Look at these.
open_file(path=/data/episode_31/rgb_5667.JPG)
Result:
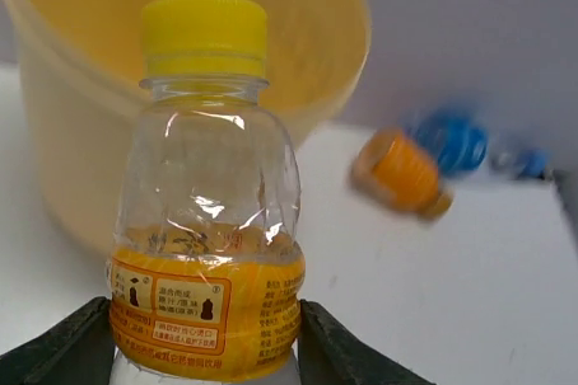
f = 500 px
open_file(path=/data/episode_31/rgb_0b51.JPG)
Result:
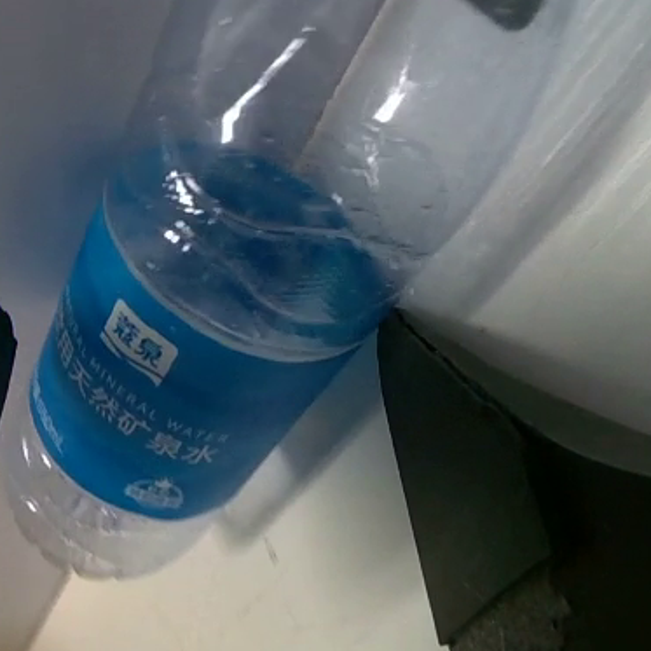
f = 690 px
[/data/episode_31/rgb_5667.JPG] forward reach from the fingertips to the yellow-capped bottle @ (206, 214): 0.7 centimeters
